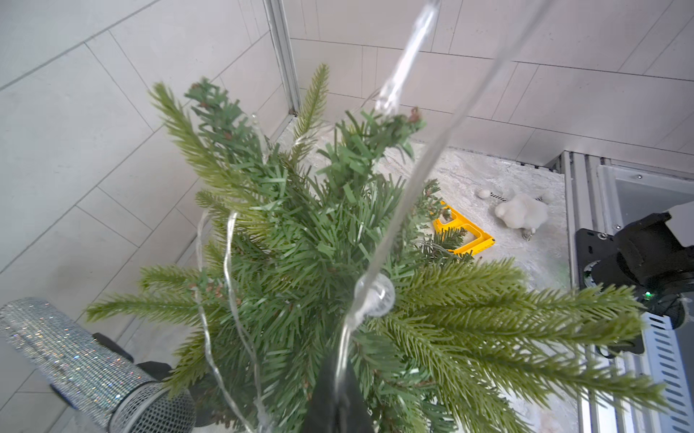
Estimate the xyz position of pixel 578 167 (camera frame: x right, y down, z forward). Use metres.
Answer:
(0.548, -0.126, 0.552)

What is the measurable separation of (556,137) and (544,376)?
0.651 m

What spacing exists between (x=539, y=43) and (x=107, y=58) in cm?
71.2

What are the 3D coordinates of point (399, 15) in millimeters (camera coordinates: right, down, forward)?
(128, -408, 500)

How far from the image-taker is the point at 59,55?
0.979 feet

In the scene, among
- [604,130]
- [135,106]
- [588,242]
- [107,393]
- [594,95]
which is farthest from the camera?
[604,130]

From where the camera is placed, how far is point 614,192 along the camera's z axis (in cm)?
50.9

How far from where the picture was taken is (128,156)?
1.306 feet

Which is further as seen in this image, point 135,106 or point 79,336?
point 135,106

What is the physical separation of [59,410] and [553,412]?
0.749 metres

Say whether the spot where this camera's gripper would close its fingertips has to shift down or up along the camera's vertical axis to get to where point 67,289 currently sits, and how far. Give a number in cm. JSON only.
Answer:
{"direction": "down", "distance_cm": 4.0}

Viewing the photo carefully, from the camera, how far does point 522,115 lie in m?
0.553

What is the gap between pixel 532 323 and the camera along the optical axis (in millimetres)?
130

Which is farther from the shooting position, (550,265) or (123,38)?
(550,265)

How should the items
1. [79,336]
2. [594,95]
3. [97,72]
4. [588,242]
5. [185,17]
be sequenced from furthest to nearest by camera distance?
1. [594,95]
2. [588,242]
3. [185,17]
4. [97,72]
5. [79,336]

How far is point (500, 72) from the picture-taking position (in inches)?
19.96

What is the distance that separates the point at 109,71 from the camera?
0.345m

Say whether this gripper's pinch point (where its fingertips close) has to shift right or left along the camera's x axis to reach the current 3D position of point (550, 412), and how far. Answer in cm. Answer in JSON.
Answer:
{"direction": "right", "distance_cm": 29.9}

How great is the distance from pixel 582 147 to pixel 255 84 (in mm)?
783

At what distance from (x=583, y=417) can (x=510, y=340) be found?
1.208 feet

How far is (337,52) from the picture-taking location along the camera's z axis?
604 mm

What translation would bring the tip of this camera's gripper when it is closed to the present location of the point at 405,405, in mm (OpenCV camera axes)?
(38, 43, 40)

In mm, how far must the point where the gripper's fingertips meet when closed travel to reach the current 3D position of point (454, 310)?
88

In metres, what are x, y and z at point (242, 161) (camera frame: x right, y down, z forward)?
(-0.043, -0.027, 0.109)

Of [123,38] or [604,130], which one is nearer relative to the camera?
[123,38]

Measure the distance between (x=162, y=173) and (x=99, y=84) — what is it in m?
0.150

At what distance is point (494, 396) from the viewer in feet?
0.450
